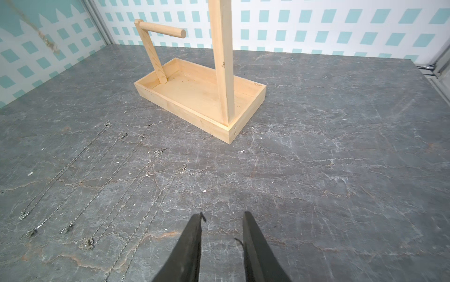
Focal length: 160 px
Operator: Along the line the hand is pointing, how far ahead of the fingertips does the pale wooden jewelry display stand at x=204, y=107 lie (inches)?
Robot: ~12.2 inches
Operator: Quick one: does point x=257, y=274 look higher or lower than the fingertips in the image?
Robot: Lower
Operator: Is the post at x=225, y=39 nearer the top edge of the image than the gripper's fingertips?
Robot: Yes
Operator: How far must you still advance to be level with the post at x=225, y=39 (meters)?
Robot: ~0.165 meters
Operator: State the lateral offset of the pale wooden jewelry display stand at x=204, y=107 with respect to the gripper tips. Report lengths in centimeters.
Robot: Left by 4.6 centimeters
